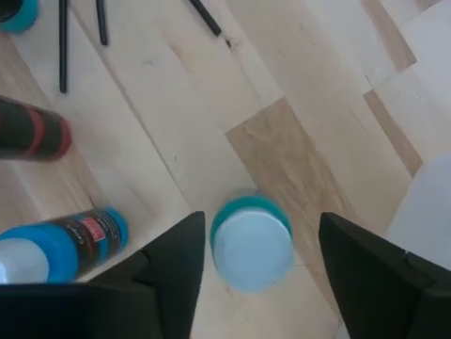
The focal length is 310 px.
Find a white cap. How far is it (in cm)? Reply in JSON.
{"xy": [252, 247], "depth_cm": 9.9}
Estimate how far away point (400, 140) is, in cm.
19.7
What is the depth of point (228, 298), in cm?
19.7
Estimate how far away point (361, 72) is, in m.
0.197
